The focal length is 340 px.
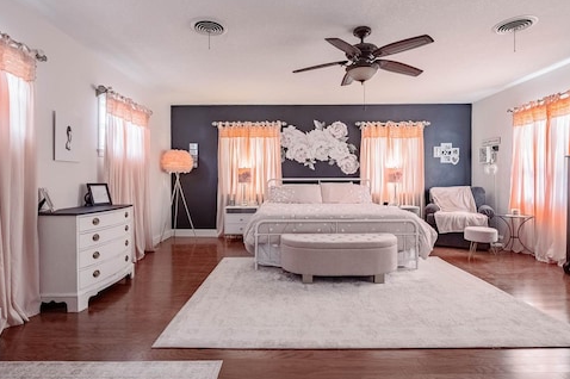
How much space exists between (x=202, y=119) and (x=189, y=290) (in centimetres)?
386

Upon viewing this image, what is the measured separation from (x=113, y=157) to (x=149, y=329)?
2.40m

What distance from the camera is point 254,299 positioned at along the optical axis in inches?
119

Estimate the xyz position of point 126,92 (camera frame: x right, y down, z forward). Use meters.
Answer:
(-2.15, -1.32, 4.58)

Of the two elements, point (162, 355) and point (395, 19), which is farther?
point (395, 19)

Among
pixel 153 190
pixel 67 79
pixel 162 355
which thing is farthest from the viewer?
pixel 153 190

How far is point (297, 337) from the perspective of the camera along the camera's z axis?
229 centimetres

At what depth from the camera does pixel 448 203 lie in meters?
5.71

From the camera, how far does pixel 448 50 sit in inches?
145

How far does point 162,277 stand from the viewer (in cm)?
378

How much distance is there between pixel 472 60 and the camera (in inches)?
157

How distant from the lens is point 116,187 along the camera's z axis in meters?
4.12

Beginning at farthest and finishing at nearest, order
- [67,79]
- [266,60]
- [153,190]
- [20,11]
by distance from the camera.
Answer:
[153,190] → [266,60] → [67,79] → [20,11]

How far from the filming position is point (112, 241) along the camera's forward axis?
3.31 meters

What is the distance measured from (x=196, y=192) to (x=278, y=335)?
4.47 meters

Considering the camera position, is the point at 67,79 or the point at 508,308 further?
the point at 67,79

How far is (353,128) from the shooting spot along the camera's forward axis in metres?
6.30

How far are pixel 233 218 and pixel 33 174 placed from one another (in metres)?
3.43

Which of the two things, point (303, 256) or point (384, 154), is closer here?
point (303, 256)

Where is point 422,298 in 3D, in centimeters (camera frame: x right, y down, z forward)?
(124, 98, 302)

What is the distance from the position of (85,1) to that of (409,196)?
17.9 ft

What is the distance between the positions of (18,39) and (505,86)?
6094 mm

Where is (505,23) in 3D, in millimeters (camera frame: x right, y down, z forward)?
(1971, -1490, 3034)
